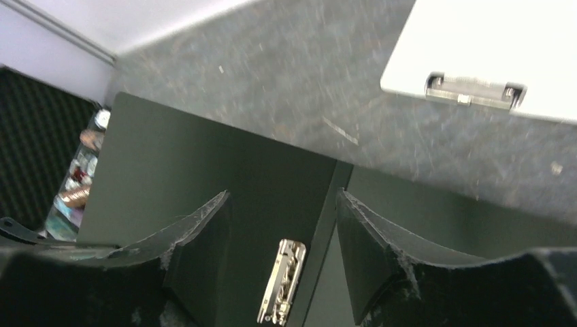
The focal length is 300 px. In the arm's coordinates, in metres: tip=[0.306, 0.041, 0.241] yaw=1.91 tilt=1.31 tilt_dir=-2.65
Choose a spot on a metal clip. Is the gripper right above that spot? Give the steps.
Metal clip: pixel (287, 268)
Going straight down, the gripper lands at: (387, 243)
Error right in the picture ≈ -0.104 m
Error up in the picture ≈ -0.027 m
Picture right, in the arm's axes = (cos(yaw), sin(yaw)) = (cos(1.91), sin(1.91)) = (-0.333, 0.943)
Picture up, in the arm's axes = (-sin(yaw), cos(yaw)) = (-0.943, -0.333)
Move = error right × picture right + error up × picture up = -0.104 × (-0.333, 0.943) + (-0.027) × (-0.943, -0.333) = (0.060, -0.089) m
New position = tip + move = (0.306, 0.041) + (0.060, -0.089) = (0.366, -0.048) m
Distance to move = √(0.060² + (-0.089)²) = 0.107 m
Lined up (within 0.02 m)? 0.107 ≥ 0.02, so no
